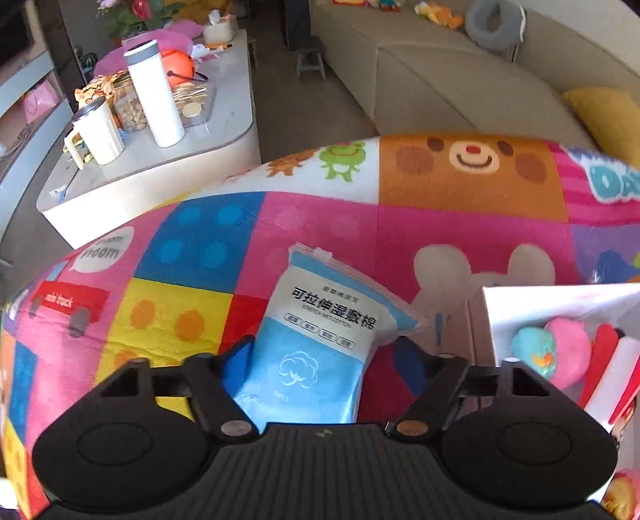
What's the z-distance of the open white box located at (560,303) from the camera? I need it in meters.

0.132 m from the camera.

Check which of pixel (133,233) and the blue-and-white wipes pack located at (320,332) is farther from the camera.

Pixel (133,233) sits farther back.

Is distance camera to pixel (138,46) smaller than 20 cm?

no

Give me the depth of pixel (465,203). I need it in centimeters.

23.4 cm or so.

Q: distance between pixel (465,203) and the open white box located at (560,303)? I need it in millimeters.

The distance is about 128 mm.

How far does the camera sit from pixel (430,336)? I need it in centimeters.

The camera is 18.3 cm from pixel (430,336).

